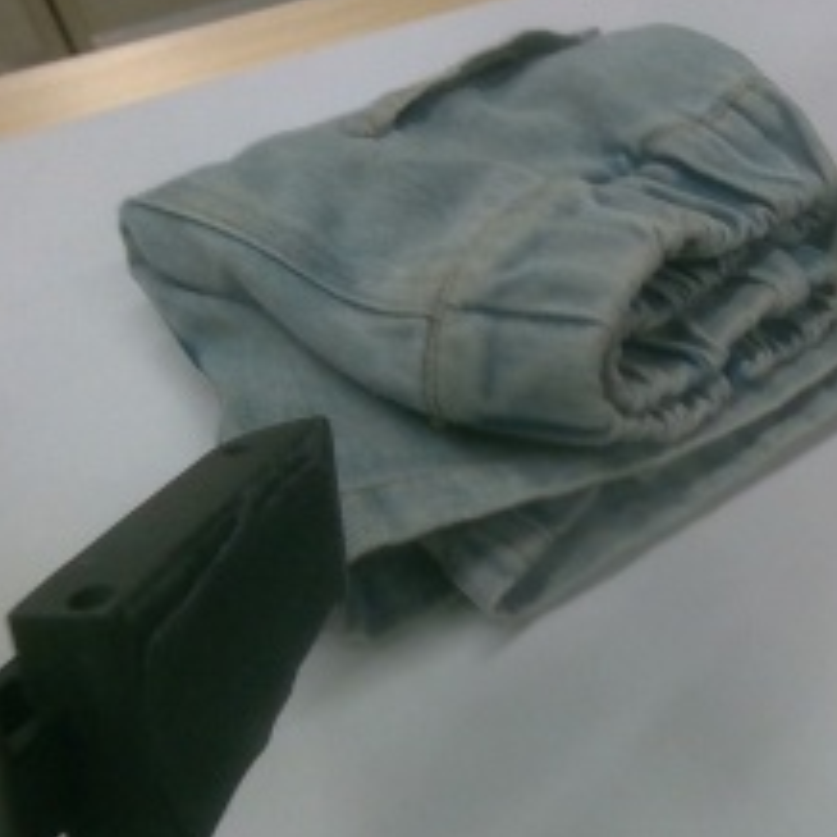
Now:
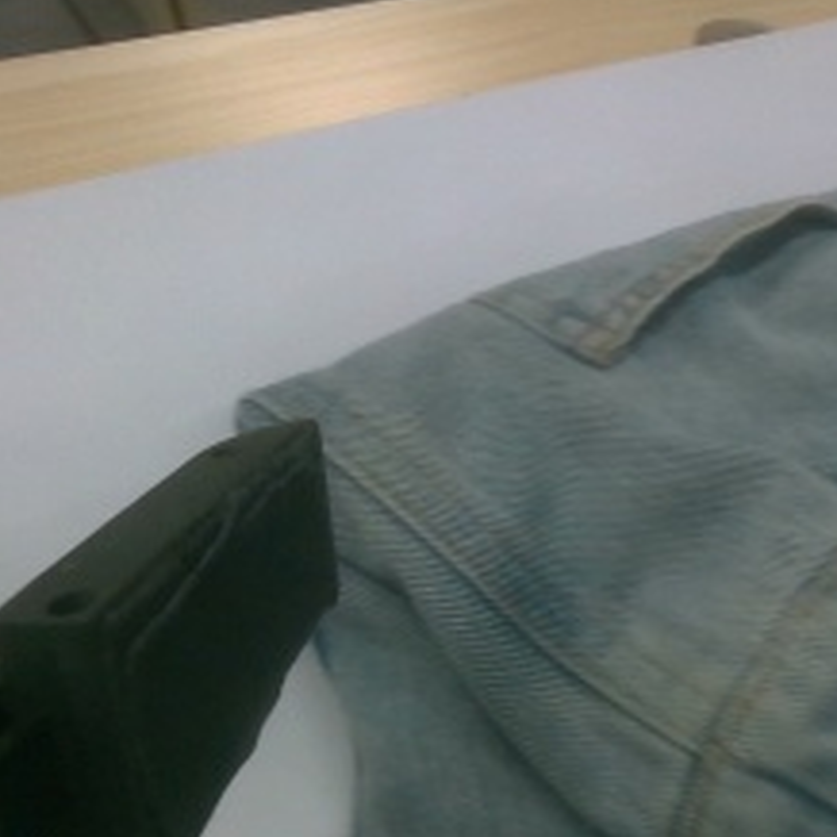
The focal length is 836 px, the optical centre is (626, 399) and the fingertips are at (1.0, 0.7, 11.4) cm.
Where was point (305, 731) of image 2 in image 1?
[177, 393]
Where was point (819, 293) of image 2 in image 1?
[541, 82]
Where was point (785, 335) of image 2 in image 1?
[517, 111]
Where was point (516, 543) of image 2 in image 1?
[312, 239]
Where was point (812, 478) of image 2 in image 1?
[516, 168]
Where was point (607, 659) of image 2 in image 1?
[377, 289]
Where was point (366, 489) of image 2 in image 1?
[205, 223]
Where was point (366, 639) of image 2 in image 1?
[224, 335]
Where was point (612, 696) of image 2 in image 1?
[379, 308]
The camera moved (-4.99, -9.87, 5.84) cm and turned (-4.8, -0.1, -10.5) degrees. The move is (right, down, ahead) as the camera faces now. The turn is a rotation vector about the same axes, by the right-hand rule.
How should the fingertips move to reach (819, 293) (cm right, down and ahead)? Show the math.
Same point in image 1: (541, 82)
Lens distortion: small
Without the rotation = (541, 82) rotated by (4.8, 0.1, 10.5) degrees = (607, -11)
Parallax in y = -11 - 293 = -304 px
Pixels from centre = -11 - 399 = -410 px
Depth = (focal length * move down - pixels from centre * move ahead) / parallax = (836 * (-9.87) - (-410) * 5.84) / (-304) = (-8251.32 - (-2394.4)) / (-304) = -5856.92 / (-304) = 19.3 cm
Right of the camera = (x - centre x) * depth / focal length = (819 - 626) * 19.3 / 836 = 4.5 cm
Down from the camera = (y - centre y) * depth / focal length = (293 - 399) * 19.3 / 836 = -2.4 cm
From the fingertips = (right, down, depth) - fingertips = (4.5, -2.4, 19.3) - (1.0, 0.7, 11.4) = (3.5, -3.1, 7.9) cm
Would closing now pinch that exact spot? no
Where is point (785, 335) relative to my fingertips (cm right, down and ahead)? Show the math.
Same point in image 1: (517, 111)
Lens distortion: small
Without the rotation = (517, 111) rotated by (4.8, 0.1, 10.5) degrees = (577, 15)
Parallax in y = 15 - 335 = -320 px
Pixels from centre = 15 - 399 = -384 px
Depth = (focal length * move down - pixels from centre * move ahead) / parallax = (836 * (-9.87) - (-384) * 5.84) / (-320) = (-8251.32 - (-2242.56)) / (-320) = -6008.76 / (-320) = 18.8 cm
Right of the camera = (x - centre x) * depth / focal length = (785 - 626) * 18.8 / 836 = 3.6 cm
Down from the camera = (y - centre y) * depth / focal length = (335 - 399) * 18.8 / 836 = -1.4 cm
From the fingertips = (right, down, depth) - fingertips = (3.6, -1.4, 18.8) - (1.0, 0.7, 11.4) = (2.6, -2.1, 7.4) cm
Would closing now pinch that exact spot? no
